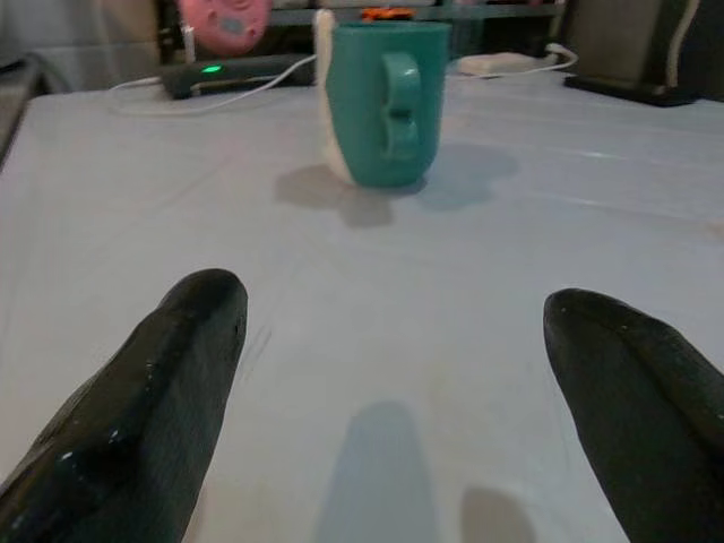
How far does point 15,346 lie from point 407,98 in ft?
0.690

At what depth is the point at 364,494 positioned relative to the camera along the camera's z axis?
5.01 inches

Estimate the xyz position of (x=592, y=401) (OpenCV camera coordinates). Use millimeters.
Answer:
(40, 23, 83)

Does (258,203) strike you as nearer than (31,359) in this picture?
No

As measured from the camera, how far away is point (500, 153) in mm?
376

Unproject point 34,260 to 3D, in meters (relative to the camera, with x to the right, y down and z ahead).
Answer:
(-0.172, -0.005, 0.237)

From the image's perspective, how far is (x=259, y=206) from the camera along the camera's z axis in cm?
28.9

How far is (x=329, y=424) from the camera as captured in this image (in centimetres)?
14.7

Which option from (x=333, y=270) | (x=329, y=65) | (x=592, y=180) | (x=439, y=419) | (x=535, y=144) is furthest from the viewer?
(x=535, y=144)

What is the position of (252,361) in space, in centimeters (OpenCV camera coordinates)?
(-4.3, 3.4, 17.1)

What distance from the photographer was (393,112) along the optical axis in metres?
0.252

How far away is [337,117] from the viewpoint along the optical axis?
27.9 cm

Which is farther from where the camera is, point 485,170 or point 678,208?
point 485,170

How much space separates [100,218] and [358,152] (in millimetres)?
161

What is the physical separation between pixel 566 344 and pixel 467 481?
0.060 m

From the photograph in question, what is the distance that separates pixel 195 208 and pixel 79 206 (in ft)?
0.254

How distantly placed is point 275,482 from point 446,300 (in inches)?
4.17

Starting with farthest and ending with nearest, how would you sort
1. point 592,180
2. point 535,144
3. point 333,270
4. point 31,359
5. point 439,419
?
point 535,144, point 592,180, point 333,270, point 31,359, point 439,419

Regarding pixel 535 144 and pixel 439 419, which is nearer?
pixel 439 419

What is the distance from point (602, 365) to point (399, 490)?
73mm

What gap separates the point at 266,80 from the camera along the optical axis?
0.600 m

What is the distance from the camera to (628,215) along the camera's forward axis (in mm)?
278

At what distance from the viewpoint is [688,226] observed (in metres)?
0.266
